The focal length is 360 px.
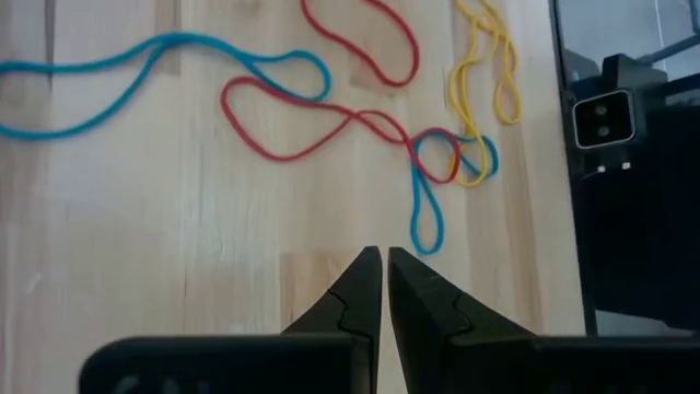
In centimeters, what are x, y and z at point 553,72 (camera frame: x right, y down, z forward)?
(18.6, -11.8, 32.5)

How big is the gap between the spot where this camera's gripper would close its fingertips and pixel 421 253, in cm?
11.1

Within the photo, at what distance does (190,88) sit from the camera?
6.16 inches

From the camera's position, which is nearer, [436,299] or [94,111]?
[436,299]

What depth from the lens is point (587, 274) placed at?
12.36 inches

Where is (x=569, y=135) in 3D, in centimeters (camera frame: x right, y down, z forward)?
(19.5, -5.9, 31.7)

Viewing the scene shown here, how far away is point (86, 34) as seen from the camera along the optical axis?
13.9 cm

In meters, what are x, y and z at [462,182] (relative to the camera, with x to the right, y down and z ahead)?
(0.074, -0.012, 0.240)

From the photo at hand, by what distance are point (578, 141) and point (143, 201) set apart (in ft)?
1.086

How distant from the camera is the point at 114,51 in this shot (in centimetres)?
14.3

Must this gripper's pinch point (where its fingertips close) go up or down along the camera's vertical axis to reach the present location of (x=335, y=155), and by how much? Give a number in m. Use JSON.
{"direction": "up", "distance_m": 0.043}

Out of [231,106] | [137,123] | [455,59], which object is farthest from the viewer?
[455,59]

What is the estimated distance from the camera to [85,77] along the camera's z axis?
0.137 meters

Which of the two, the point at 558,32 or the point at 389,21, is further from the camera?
the point at 558,32

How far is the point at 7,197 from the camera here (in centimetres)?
12.1

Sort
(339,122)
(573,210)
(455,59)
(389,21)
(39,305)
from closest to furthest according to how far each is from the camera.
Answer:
(39,305) → (339,122) → (389,21) → (455,59) → (573,210)

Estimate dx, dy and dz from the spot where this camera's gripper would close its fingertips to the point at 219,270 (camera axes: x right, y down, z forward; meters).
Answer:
(-0.069, 0.012, 0.045)

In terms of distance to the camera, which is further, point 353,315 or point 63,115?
point 63,115

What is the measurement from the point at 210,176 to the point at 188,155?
0.013 meters

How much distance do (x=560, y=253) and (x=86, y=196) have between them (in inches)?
12.77

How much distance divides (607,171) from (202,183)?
326mm

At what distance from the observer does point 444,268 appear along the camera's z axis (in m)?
0.225

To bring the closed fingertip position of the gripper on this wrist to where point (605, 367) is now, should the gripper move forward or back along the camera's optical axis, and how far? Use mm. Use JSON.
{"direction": "back", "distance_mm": 74}

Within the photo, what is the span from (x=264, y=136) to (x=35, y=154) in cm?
8.6

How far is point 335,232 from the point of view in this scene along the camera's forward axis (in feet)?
0.612

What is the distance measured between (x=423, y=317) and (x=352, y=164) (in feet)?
0.444

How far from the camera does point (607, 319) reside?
0.319 metres
